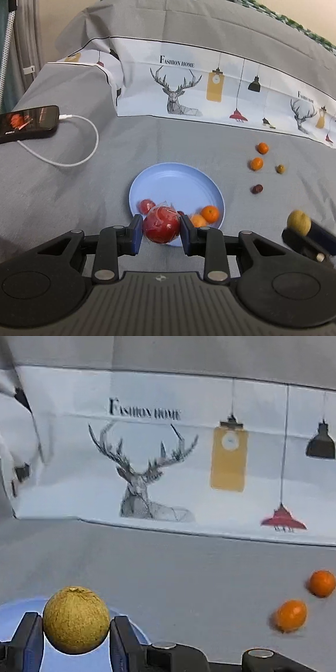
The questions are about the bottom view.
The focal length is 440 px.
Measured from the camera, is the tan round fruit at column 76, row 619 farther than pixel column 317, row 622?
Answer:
No
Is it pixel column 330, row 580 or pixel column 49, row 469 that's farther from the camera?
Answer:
Pixel column 49, row 469 is deeper.
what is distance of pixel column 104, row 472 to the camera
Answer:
I'd estimate 767mm.
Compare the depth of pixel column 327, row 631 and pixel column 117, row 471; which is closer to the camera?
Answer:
I'd say pixel column 327, row 631.
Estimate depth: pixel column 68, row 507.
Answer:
Roughly 720mm.
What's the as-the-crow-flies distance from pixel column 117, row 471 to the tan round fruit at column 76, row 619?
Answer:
653mm
